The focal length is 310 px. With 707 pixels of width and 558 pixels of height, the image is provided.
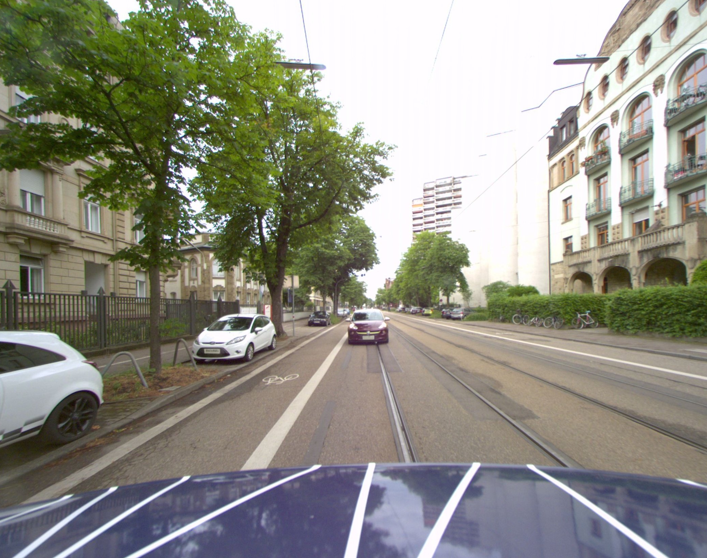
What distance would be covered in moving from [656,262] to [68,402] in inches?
984

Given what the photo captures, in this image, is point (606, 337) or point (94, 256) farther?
point (94, 256)

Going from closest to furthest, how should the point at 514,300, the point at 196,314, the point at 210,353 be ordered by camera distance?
the point at 210,353 → the point at 196,314 → the point at 514,300

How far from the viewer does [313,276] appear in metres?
31.9

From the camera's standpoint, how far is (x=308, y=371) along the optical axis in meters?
8.22

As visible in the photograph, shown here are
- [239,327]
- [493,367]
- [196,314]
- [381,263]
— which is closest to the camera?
[493,367]

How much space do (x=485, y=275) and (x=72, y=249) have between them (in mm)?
47352

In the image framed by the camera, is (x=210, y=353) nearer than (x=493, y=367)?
No

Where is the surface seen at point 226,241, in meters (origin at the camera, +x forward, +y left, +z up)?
(15.42, 6.00, 1.75)

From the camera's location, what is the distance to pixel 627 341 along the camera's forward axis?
11600 mm

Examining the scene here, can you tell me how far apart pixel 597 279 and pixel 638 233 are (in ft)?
11.9

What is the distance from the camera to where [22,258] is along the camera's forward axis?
1451 centimetres

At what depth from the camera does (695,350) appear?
909 centimetres

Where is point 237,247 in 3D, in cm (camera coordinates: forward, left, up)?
(1626, 577, 153)

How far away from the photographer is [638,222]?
19.0 m

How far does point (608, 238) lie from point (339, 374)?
945 inches

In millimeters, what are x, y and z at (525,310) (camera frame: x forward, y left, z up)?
(21383, -12417, -2254)

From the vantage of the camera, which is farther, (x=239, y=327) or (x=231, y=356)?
(x=239, y=327)

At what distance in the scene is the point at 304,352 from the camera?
11.8 metres

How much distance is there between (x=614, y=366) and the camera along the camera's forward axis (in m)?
7.50

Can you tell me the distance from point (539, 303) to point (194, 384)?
20281 mm

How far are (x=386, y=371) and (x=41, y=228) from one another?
16662mm

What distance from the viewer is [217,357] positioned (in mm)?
8932
